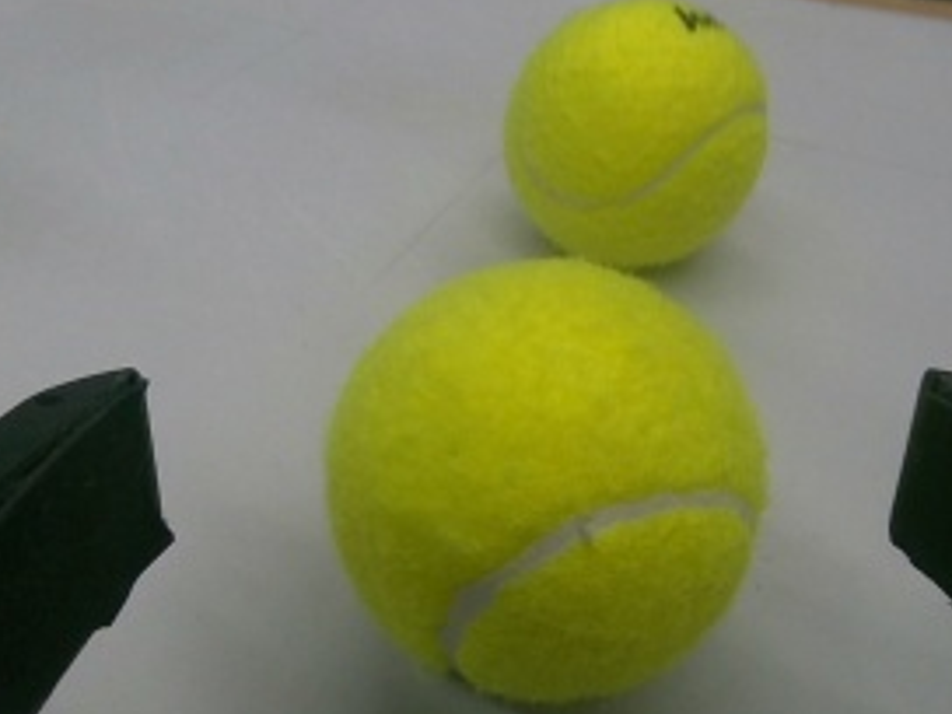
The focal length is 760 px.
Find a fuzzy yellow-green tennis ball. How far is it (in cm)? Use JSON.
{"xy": [547, 453], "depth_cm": 8.9}
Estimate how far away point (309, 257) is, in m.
0.215
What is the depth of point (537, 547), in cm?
8.9
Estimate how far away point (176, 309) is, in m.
0.199
